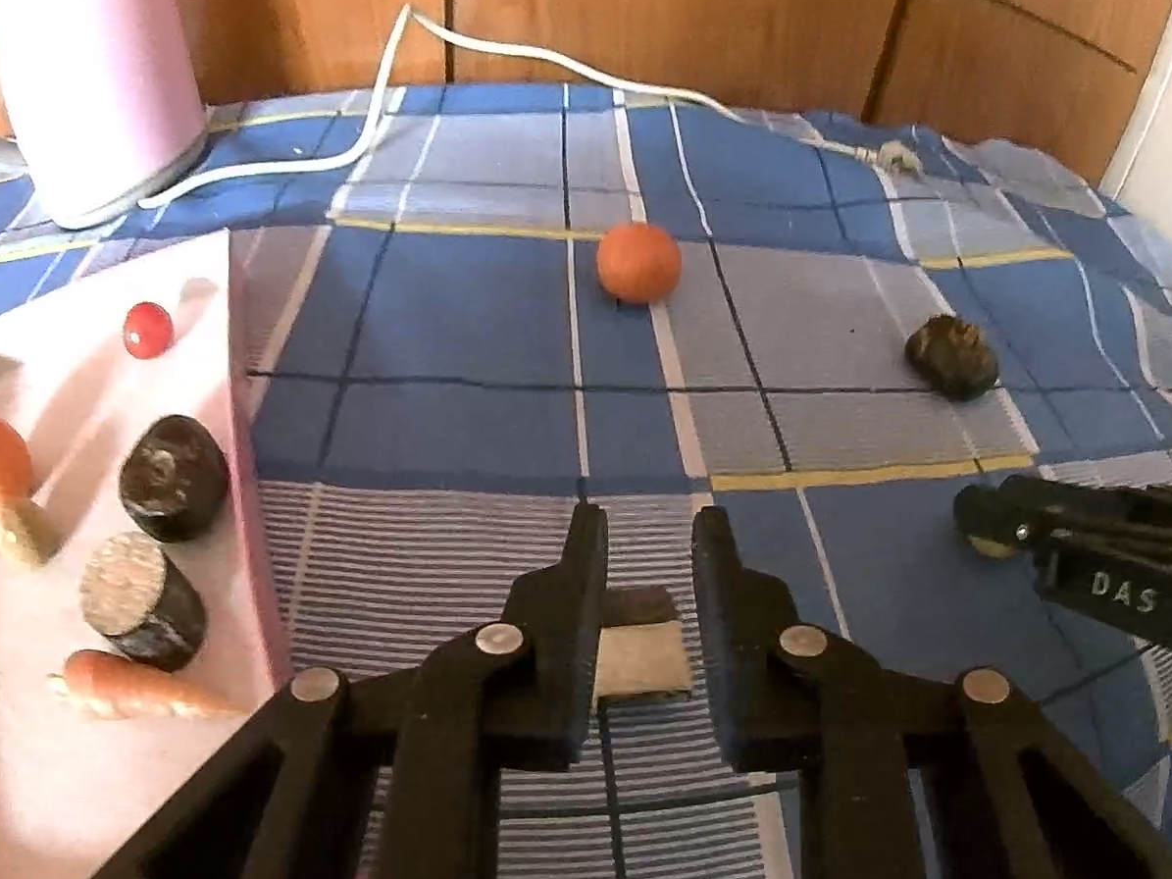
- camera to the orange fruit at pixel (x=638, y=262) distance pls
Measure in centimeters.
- 26.3 cm
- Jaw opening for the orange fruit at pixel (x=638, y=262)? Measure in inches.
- 1.5 in
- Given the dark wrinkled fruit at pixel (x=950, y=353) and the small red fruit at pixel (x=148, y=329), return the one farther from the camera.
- the dark wrinkled fruit
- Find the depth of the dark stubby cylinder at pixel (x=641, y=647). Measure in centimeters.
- 14.8 cm
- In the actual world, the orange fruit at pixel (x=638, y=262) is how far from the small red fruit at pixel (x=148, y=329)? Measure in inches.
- 8.7 in
